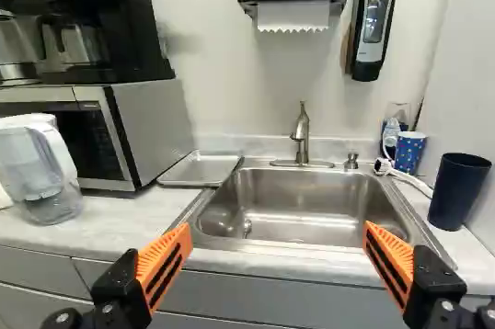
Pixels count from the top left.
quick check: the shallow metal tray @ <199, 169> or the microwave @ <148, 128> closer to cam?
The microwave
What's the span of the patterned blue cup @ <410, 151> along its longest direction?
13.9 cm
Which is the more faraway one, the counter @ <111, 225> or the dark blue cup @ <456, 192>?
The counter
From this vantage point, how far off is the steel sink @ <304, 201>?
87.8 cm
